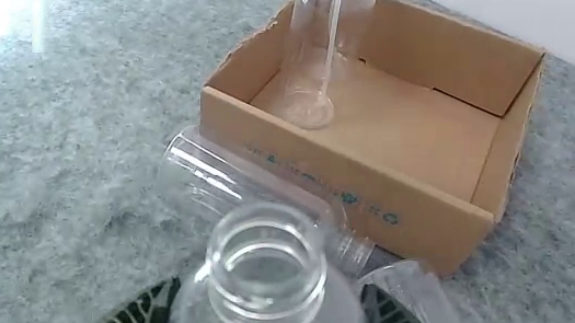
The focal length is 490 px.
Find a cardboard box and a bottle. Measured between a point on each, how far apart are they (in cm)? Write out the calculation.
Cardboard box: pixel (417, 153), depth ≈ 32.5 cm
Bottle: pixel (335, 0), depth ≈ 26.3 cm
Offset in the image plane ≈ 10.1 cm
Depth offset = 32.5 - 26.3 = 6.2 cm
Distance = √(offset in the image plane² + depth offset²) = √(10.1² + 6.2²) = 11.9 cm
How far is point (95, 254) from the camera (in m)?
0.257
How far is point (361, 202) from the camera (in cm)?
25.3
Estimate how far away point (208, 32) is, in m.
0.390
